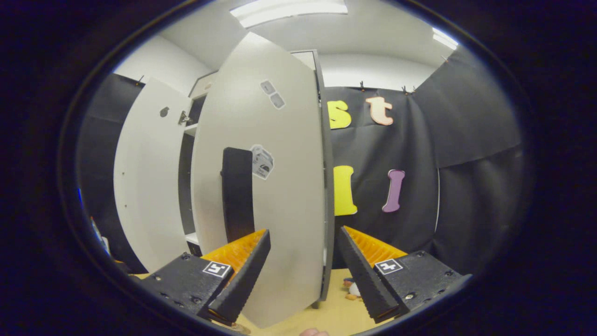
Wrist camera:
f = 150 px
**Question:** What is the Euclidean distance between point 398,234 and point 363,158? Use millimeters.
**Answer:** approximately 648 mm

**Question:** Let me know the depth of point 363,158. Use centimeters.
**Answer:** approximately 82.4 cm

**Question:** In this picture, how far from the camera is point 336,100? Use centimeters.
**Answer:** approximately 93.0 cm

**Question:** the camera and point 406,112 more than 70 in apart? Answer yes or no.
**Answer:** no

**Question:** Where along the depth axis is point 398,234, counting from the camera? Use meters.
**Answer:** approximately 0.760 m

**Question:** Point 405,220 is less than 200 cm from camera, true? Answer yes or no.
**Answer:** yes

